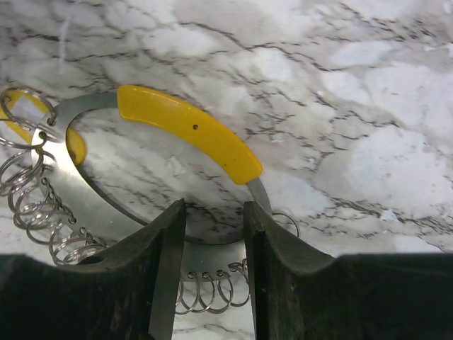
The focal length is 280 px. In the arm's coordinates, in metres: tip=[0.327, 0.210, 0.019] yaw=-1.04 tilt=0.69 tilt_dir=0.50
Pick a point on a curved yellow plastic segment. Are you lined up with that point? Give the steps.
Curved yellow plastic segment: pixel (187, 138)
Where the gripper would land, going straight down: (215, 203)
Error right in the picture ≈ -0.014 m
Error up in the picture ≈ 0.036 m
Picture right, in the arm's axes = (cos(yaw), sin(yaw)) = (cos(-1.04), sin(-1.04)) = (0.506, -0.862)
Picture up, in the arm's axes = (-sin(yaw), cos(yaw)) = (0.862, 0.506)
Move = error right * picture right + error up * picture up = -0.014 * (0.506, -0.862) + 0.036 * (0.862, 0.506) = (0.024, 0.030) m
New position = tip + move = (0.327, 0.210) + (0.024, 0.030) = (0.351, 0.240) m
Distance to move = sqrt(0.024^2 + 0.030^2) = 0.038 m
Lined up (within 0.02 m)? 0.038 >= 0.02, so no
